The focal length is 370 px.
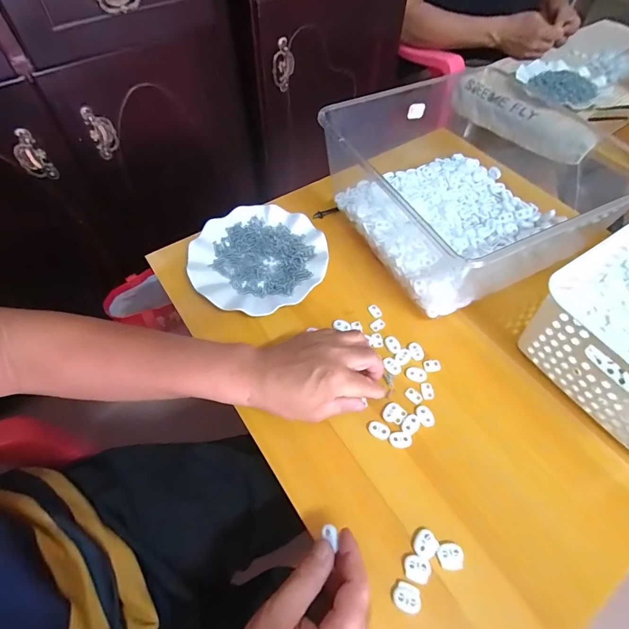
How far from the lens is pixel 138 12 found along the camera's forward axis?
1.799ft

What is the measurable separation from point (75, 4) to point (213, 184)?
0.448 m

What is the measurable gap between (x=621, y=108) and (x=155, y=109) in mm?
907

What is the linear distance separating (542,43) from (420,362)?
2.839 feet

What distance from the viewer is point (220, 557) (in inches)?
15.58

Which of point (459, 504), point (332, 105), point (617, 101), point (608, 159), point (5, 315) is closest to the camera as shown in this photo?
point (5, 315)

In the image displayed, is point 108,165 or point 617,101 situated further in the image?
point 617,101

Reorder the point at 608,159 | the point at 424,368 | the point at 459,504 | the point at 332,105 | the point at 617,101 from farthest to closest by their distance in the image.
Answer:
1. the point at 617,101
2. the point at 608,159
3. the point at 332,105
4. the point at 424,368
5. the point at 459,504

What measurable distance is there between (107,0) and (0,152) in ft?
0.902

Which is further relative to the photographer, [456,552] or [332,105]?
[332,105]

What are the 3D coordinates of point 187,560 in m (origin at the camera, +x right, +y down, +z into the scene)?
(-0.133, 0.257, 0.390)

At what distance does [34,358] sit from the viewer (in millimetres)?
324

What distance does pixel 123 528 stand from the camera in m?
0.389

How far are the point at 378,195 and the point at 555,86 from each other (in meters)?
0.525

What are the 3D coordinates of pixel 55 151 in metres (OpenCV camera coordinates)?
(-0.426, -0.268, 0.614)

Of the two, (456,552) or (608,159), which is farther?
(608,159)

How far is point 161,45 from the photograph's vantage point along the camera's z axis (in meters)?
0.598

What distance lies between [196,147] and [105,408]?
2.168ft

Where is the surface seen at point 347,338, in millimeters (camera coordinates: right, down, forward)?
(34, 25, 385)

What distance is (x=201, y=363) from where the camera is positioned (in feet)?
1.151

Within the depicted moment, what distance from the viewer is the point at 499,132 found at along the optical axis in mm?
802

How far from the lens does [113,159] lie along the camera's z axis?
0.678 meters

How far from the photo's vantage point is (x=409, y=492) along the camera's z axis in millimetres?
379
